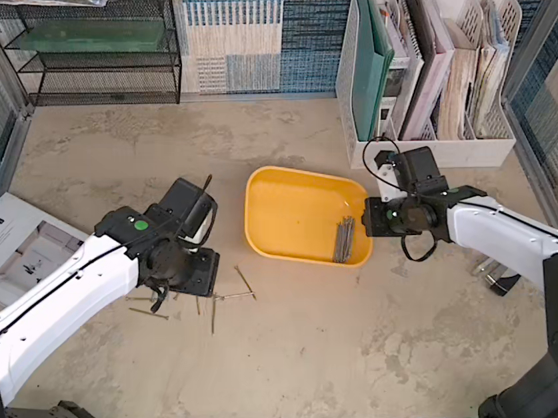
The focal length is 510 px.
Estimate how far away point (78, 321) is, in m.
0.501
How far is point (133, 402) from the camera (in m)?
0.810
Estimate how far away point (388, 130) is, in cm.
107.1
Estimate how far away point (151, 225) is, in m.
0.580
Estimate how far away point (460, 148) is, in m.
1.039
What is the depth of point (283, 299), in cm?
91.2
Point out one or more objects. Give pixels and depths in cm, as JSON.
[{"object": "green folder", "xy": [374, 50], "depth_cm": 86.8}, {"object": "black wire mesh shelf", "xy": [73, 29], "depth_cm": 107.2}]
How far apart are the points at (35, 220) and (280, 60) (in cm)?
63.4
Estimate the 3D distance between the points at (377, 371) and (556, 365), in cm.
37.5
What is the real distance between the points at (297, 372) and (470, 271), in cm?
37.0
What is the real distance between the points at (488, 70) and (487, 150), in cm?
17.8
